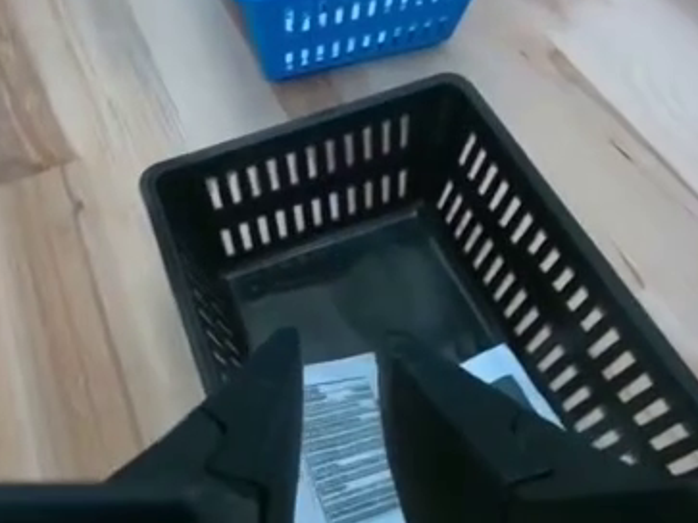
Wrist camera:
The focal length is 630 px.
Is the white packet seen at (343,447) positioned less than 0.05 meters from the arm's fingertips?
no
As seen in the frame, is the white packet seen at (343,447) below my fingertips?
yes
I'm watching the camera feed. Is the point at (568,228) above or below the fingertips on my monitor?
above
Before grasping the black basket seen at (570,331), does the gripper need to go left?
no
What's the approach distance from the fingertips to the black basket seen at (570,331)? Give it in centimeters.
6.6 centimeters
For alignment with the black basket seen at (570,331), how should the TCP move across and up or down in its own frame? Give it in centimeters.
right by 7.4 centimeters, then down by 3.2 centimeters
